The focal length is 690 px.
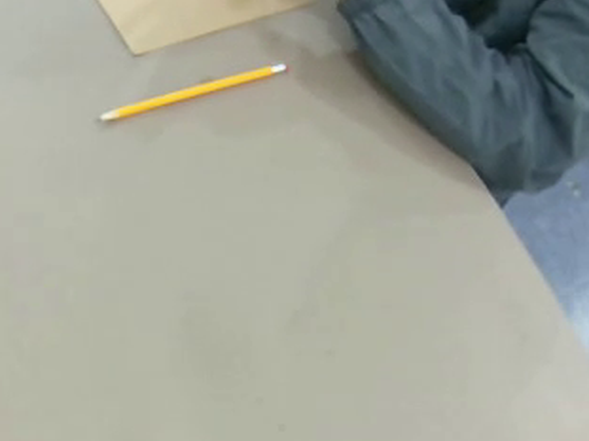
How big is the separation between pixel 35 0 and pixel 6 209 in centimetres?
23.7

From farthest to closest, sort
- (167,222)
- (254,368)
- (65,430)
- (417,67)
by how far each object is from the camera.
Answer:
(417,67) > (167,222) > (254,368) > (65,430)

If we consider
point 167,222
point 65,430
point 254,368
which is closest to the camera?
point 65,430

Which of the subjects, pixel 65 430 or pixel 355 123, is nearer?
pixel 65 430

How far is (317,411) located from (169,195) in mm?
204

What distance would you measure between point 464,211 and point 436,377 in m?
0.159

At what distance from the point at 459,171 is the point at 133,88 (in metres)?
0.301

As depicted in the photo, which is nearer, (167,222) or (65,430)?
(65,430)

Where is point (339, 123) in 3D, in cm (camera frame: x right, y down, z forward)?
(4.2, -8.7, 61.8)

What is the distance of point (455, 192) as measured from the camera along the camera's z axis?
61.1 centimetres

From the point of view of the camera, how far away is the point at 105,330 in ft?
1.566

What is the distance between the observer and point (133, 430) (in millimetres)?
448

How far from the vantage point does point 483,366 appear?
535 mm

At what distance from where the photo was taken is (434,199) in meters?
0.601

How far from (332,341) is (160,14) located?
0.351 m

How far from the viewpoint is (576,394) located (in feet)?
1.788

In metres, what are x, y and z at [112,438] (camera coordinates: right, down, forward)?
(-0.123, 0.148, 0.441)

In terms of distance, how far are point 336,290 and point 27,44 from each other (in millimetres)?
355

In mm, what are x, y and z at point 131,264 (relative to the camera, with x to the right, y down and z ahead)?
(-122, 32, 507)

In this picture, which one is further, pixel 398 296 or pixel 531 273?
pixel 531 273

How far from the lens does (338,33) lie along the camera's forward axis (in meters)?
0.675

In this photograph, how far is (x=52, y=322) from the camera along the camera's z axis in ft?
1.543

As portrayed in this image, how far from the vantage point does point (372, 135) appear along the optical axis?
62.0 cm
